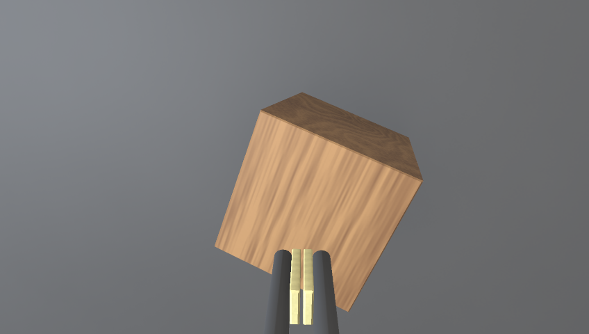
**Question:** How far away from the viewer does the block located at (320, 191) sit?
A. 104mm B. 147mm C. 209mm D. 73mm
**Answer:** A

**Question:** Give me the range from the camera to the spot at pixel (178, 299).
A. 119mm B. 209mm
**Answer:** B

**Question:** Is the camera more than 200mm away from the spot at pixel (350, 144)?
A. Yes B. No
**Answer:** B

**Question:** Depth estimate for the spot at pixel (292, 101), please.
A. 127mm B. 70mm C. 39mm D. 21mm
**Answer:** A

**Question:** distance from camera to the spot at pixel (471, 55)?
A. 135mm B. 39mm C. 73mm D. 250mm
**Answer:** A

**Question:** Between the spot at pixel (127, 192) and the spot at pixel (532, 38), which is nearer the lens?
A. the spot at pixel (127, 192) B. the spot at pixel (532, 38)
**Answer:** B

**Question:** How far does the block located at (320, 191) sit from the spot at pixel (350, 144)?
A. 31mm B. 17mm
**Answer:** B

